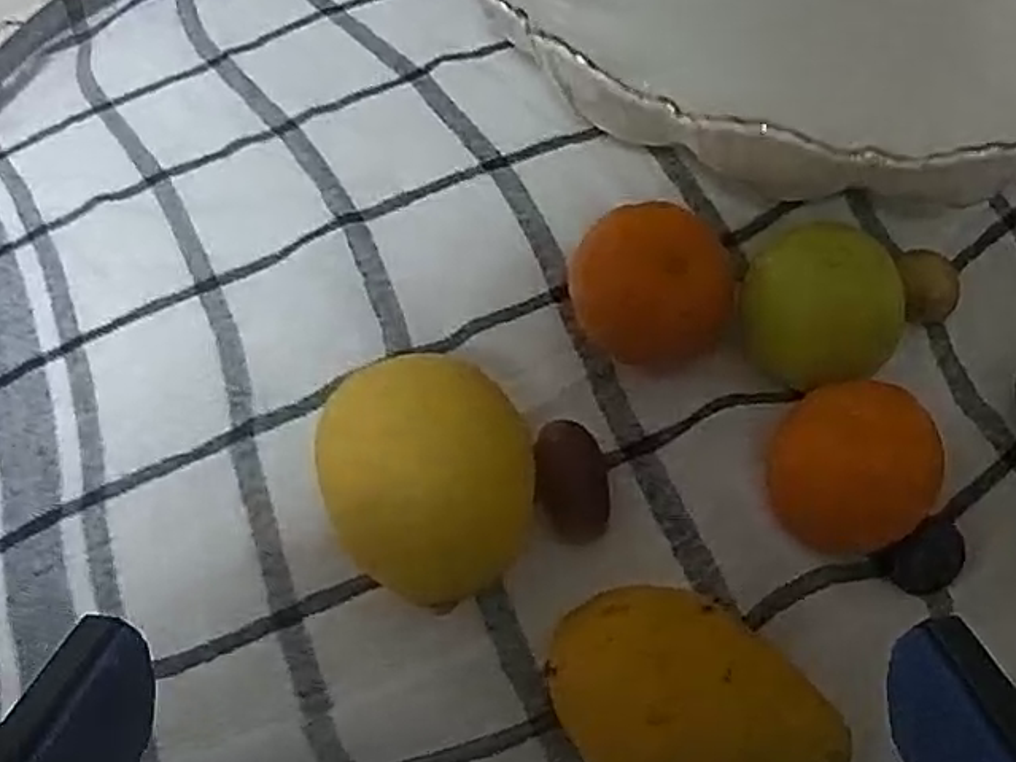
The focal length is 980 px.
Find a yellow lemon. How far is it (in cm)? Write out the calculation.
Position in the image: (423, 476)
Edge pixels: (423, 353), (423, 606)
Size in pixels = 606 - 353 = 253 px
Real size ~ 6.3 cm
Depth = focal length * real size / size in pixels = 980 * 6.3 / 253 = 24.4 cm
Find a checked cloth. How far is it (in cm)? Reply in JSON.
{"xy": [277, 264], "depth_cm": 32.6}
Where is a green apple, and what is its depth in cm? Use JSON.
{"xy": [824, 303], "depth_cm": 25.3}
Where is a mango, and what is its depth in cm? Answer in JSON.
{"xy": [698, 703], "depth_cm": 20.4}
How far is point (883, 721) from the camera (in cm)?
22.7
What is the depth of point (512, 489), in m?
0.241
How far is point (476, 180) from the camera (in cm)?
33.7
